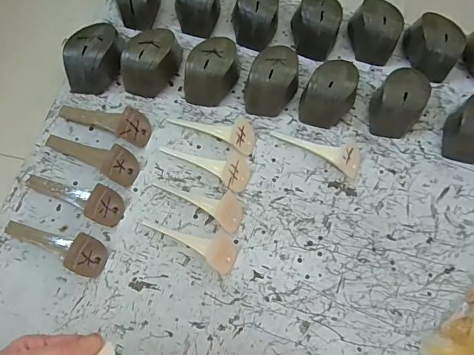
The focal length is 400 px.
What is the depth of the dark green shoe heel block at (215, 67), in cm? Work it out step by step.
Edges: (212, 37), (212, 106)
Actual size ≈ 10.7 cm
Size in the image = 106 − 37 = 69 px
Depth = focal length × actual size ÷ size in the image = 400 × 10.7 ÷ 69 = 62.0 cm
